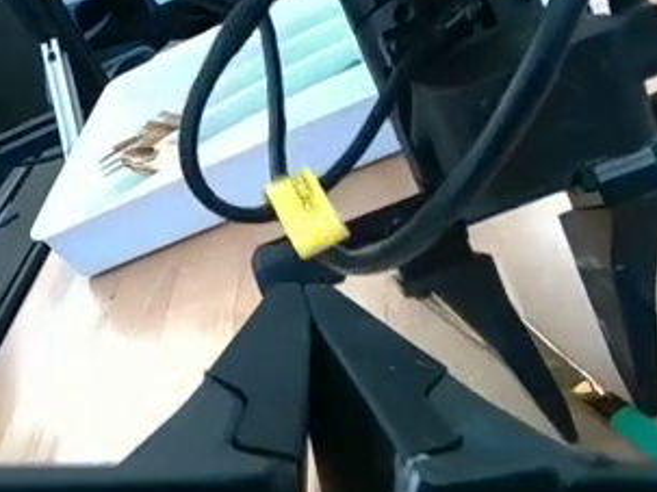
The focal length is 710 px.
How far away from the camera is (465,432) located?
0.066m

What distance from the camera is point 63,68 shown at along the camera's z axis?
70.9cm

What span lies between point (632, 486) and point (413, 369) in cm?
4.1

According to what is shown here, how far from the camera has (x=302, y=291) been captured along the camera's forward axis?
10.2cm

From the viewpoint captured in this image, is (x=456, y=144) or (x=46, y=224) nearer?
(x=456, y=144)

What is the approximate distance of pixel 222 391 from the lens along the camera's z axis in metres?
0.071

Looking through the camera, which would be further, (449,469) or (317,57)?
(317,57)

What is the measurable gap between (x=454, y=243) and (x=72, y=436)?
233mm

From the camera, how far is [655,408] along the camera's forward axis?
250mm

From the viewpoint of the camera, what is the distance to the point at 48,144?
2.586 feet

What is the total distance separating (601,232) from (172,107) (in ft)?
1.602

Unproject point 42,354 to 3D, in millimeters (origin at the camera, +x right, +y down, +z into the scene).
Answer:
(-182, 69, 435)

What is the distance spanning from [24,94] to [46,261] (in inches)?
137.92

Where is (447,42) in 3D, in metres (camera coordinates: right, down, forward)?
(0.037, -0.065, 0.227)

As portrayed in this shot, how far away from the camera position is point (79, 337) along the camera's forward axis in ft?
1.424

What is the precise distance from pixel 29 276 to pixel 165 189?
163 millimetres

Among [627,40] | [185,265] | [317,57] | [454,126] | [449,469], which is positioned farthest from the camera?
[317,57]

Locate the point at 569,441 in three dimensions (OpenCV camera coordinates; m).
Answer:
(0.080, 0.065, 0.255)

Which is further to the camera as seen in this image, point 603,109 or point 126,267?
point 126,267

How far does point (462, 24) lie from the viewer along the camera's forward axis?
22.6 centimetres

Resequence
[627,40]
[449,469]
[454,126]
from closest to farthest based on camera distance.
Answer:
1. [449,469]
2. [627,40]
3. [454,126]

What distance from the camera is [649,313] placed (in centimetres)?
25.0

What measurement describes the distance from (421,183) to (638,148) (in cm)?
7.7
